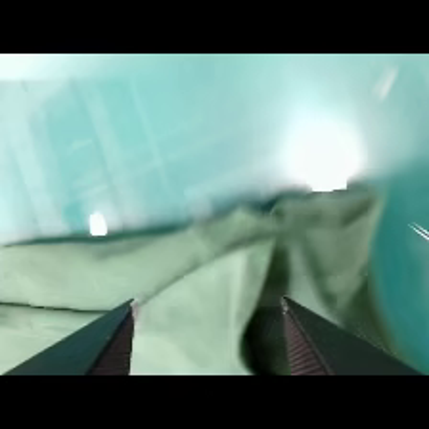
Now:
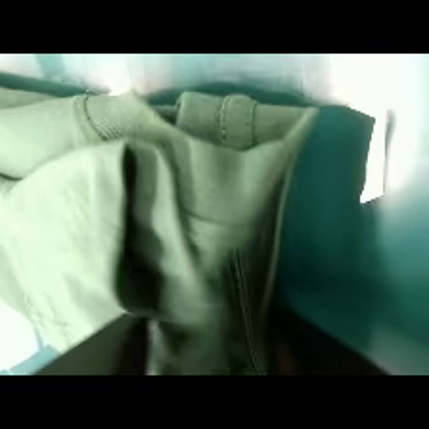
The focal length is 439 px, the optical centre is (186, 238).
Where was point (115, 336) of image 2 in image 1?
on the gripper
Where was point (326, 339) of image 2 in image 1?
on the gripper
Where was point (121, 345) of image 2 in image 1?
on the gripper
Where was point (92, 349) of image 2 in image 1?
on the gripper
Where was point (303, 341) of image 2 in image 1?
on the gripper
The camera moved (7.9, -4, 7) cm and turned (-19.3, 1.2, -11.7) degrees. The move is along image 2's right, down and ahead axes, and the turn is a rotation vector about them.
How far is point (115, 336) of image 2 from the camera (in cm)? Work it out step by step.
In image 1: it moves with the camera, so can't triangulate
Depth: about 15.5 cm
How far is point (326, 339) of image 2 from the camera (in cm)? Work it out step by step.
In image 1: it moves with the camera, so can't triangulate
Depth: about 14.7 cm
